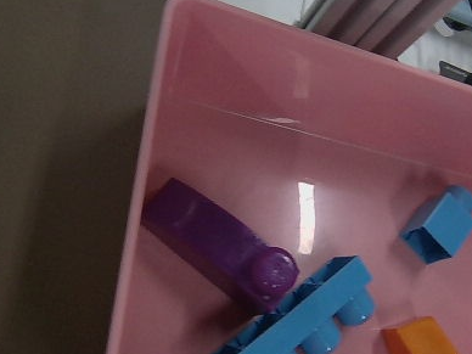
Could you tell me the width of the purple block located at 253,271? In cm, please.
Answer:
Roughly 4.0 centimetres.
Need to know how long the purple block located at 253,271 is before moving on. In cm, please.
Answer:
About 9.7 centimetres, I think.
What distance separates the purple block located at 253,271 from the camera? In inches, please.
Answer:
Its depth is about 12.8 inches.
